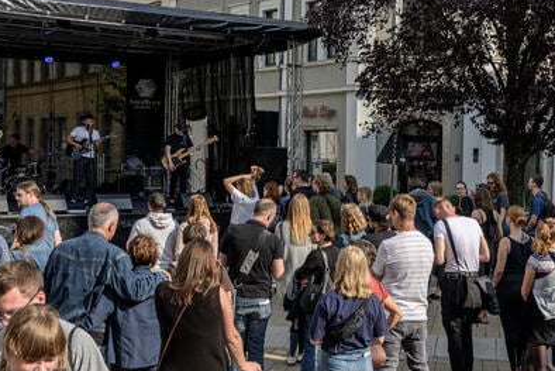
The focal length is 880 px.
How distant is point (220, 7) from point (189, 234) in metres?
25.3

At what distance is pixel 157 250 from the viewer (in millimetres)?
5902

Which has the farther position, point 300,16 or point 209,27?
point 300,16

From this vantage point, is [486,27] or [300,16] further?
[300,16]

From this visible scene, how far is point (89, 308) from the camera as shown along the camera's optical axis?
580 cm

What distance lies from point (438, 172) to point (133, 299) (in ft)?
68.8

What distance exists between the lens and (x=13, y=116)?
76.2 ft

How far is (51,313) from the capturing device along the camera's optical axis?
3.58 m

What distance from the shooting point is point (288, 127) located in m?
18.9

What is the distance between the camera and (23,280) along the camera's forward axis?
4.37m

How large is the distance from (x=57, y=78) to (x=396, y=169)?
9.76 metres

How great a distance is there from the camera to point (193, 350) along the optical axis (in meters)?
5.03

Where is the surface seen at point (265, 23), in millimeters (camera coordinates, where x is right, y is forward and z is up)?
(-207, 16815, 3067)

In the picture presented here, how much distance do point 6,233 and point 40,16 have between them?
3616 millimetres

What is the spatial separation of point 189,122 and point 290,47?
3.79 meters

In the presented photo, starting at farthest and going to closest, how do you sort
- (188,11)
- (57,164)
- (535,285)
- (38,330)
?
(57,164) > (188,11) > (535,285) > (38,330)

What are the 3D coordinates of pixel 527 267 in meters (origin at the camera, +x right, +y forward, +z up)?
(2.11, 7.31, -0.69)

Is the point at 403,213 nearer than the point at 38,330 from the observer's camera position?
No

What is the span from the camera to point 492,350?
10297 mm

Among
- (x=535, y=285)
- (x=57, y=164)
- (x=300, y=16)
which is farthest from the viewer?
(x=300, y=16)

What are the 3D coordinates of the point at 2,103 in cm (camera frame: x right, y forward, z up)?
(-699, 2347, 210)

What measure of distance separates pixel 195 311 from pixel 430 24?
13038mm

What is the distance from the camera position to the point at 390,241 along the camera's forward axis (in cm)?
706
